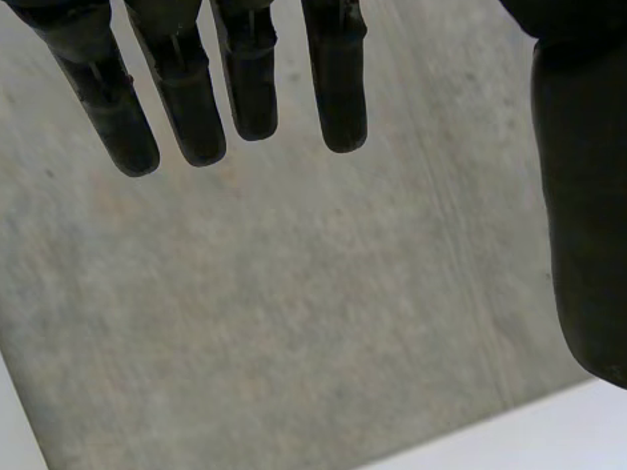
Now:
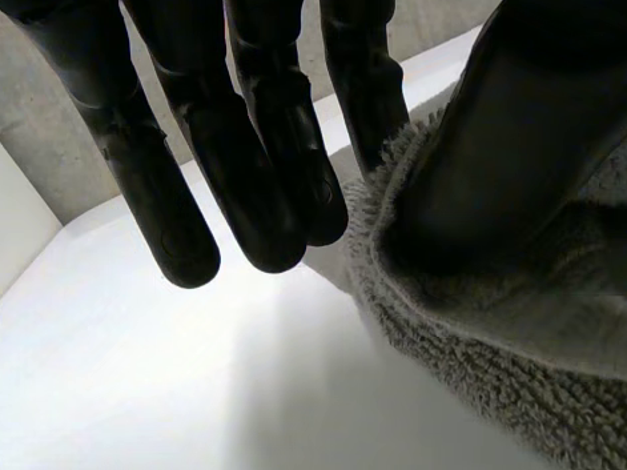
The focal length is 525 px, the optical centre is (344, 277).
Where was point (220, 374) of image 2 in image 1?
out of view
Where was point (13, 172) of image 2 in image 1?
out of view
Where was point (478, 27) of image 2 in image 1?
[560, 392]
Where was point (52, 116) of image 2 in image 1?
[114, 454]
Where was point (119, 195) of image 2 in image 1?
out of view
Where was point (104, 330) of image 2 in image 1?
out of view
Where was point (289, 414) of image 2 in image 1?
out of view
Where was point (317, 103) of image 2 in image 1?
[392, 459]
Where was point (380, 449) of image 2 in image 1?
out of view
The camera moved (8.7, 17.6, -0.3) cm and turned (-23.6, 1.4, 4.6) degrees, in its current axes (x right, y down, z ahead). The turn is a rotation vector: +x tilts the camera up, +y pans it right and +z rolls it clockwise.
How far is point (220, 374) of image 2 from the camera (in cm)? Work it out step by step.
In image 1: out of view, so can't triangulate
Depth ≈ 24.5 cm
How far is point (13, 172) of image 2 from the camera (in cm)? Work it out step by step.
In image 1: out of view, so can't triangulate
Depth ≈ 66.7 cm
